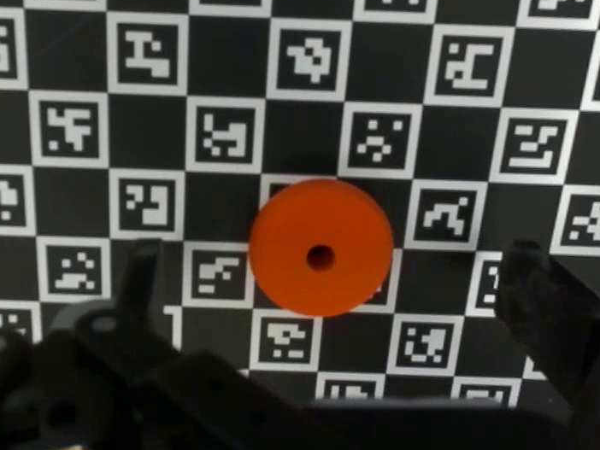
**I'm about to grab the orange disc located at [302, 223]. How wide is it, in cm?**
3.7 centimeters

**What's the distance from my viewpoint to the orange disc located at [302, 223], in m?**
0.157 meters

